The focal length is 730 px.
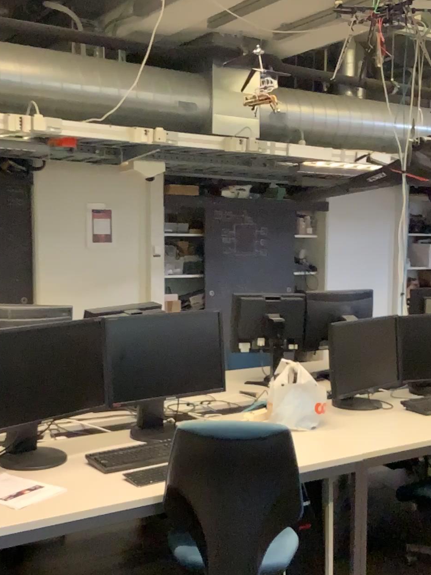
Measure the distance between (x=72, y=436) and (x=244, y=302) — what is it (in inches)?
65.8

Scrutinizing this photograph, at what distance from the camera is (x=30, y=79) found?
413 centimetres

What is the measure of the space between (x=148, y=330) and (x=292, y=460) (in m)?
0.99

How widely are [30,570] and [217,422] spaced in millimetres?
1703

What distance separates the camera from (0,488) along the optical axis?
7.66 feet

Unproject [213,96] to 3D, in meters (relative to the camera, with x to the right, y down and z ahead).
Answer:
(-0.01, -1.25, 4.86)

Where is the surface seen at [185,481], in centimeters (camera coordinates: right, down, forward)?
(-9, 59, 220)

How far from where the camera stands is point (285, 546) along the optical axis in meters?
2.42

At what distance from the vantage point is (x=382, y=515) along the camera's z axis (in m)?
4.04

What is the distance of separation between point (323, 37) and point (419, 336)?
6.77 feet

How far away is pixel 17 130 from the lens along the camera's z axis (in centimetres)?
431

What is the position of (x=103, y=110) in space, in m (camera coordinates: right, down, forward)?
(-0.67, -1.06, 4.43)

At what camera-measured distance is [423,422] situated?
337 centimetres

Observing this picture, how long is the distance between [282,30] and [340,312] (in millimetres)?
1753

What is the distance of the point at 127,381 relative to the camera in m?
2.92

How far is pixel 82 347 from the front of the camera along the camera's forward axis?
9.13 feet

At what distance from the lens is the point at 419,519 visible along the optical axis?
3.65 m

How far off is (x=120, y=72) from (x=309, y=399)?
7.71ft
